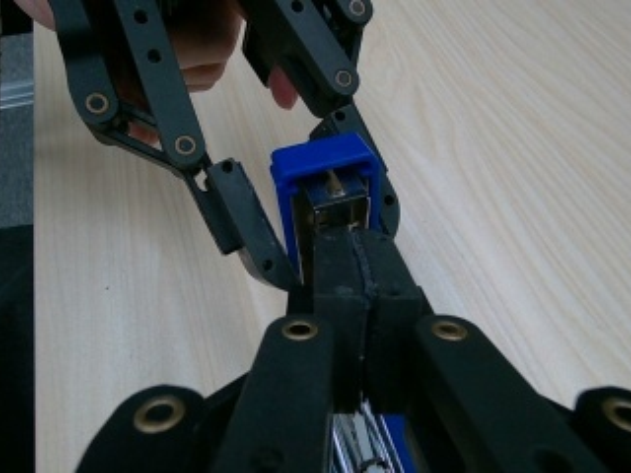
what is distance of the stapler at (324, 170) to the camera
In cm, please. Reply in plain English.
Close to 11 cm.

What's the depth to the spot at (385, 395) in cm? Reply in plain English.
It's roughly 8 cm from the lens.

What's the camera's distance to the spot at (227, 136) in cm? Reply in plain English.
Close to 28 cm.

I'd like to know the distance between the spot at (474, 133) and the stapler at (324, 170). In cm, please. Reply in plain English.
About 21 cm, straight-line.

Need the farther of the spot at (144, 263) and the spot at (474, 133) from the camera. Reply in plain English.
Farther: the spot at (474, 133)

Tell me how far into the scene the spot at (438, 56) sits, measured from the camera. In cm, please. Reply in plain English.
The spot at (438, 56) sits about 32 cm away.

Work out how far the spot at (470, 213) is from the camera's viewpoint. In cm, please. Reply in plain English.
Around 25 cm.

